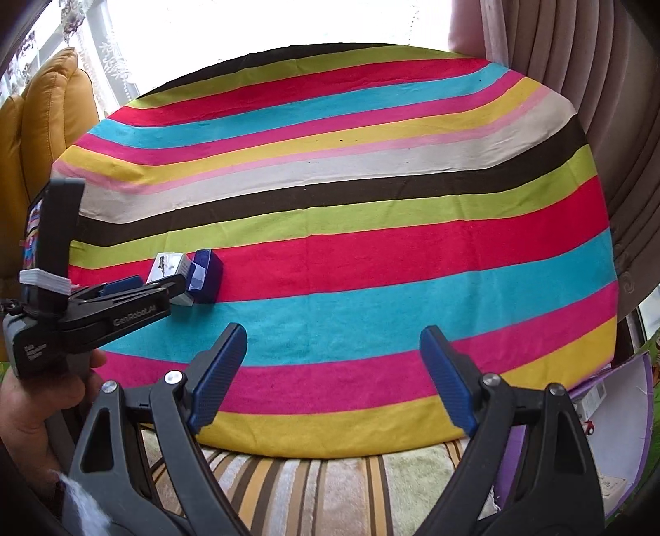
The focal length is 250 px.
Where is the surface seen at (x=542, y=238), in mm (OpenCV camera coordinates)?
(259, -24, 237)

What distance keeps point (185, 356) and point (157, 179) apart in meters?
0.339

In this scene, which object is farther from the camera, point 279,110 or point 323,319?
point 279,110

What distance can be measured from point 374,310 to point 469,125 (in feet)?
1.106

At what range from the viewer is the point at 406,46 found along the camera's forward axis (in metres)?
0.376

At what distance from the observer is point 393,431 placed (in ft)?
0.516

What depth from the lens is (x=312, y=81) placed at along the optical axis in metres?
0.410

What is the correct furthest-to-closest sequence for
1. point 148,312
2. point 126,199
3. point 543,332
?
point 126,199 > point 543,332 > point 148,312

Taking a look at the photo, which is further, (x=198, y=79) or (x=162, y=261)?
(x=198, y=79)

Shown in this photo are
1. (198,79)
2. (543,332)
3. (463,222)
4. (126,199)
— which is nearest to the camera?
(543,332)

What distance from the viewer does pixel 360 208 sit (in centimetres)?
28.4

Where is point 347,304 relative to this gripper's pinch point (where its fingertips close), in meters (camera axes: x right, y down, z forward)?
(0.011, 0.005, 0.092)

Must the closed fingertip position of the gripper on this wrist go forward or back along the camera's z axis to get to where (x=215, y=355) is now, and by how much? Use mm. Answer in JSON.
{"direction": "back", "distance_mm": 43}

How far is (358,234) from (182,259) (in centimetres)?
18.1

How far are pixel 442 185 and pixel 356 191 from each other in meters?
0.114

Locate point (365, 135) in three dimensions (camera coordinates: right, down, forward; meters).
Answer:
(0.050, -0.192, 0.364)

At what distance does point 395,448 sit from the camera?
5.90 inches

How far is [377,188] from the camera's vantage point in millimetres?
300

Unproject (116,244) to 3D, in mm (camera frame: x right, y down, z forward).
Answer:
(-346, -20, 296)

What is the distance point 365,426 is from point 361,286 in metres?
0.124

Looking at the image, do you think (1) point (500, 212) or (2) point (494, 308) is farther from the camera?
(1) point (500, 212)

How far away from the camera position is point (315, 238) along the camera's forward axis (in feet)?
0.870

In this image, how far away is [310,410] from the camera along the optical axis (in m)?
0.173

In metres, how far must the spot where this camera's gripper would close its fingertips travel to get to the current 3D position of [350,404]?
0.090

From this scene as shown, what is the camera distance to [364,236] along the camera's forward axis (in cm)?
26.1

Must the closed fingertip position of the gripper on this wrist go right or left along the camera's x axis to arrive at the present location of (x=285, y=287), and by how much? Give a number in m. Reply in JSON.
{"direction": "left", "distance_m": 0.046}

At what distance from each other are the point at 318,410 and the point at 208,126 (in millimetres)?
506
